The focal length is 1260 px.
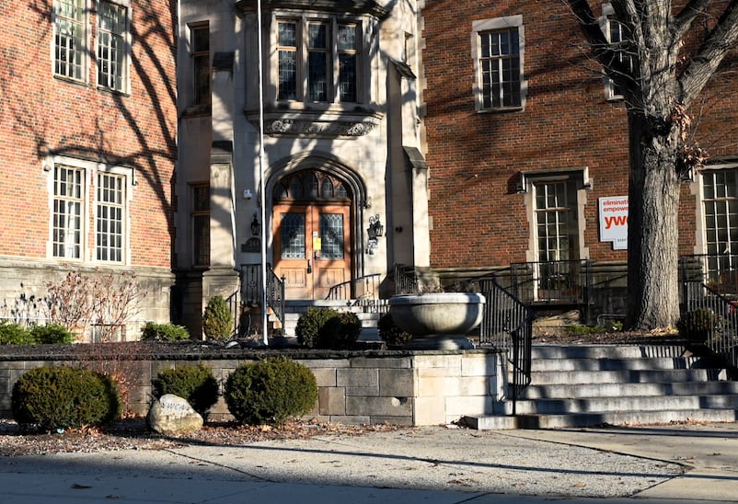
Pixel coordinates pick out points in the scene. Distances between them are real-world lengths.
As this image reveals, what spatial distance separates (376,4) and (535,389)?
13.9 meters

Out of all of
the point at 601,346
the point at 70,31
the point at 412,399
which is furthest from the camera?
the point at 70,31

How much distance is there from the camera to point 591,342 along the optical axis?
2054 centimetres

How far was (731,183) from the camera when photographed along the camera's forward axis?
28.2m

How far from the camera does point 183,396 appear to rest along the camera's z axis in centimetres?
1570

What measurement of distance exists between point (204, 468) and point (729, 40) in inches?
509

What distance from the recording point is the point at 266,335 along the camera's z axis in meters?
23.7

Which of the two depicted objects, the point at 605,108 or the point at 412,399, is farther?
the point at 605,108

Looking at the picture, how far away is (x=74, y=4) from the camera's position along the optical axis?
26.2 m

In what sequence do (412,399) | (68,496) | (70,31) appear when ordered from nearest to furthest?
1. (68,496)
2. (412,399)
3. (70,31)

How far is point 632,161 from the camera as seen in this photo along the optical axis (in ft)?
72.1

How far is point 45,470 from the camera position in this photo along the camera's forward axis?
12370 mm

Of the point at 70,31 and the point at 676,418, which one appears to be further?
the point at 70,31

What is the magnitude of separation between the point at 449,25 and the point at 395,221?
17.0ft

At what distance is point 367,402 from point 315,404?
2.25 ft

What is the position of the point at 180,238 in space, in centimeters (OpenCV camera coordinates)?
(-437, -31, 2905)

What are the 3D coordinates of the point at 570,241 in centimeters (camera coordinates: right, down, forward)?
(461, -26, 2938)

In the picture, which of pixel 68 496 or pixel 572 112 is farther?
pixel 572 112

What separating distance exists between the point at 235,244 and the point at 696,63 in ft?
36.8

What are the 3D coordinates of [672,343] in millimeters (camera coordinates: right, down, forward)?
(4676, 1398, 20073)

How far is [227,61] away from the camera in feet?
93.3

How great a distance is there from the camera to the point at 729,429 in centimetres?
1609

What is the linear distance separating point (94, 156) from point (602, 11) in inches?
475
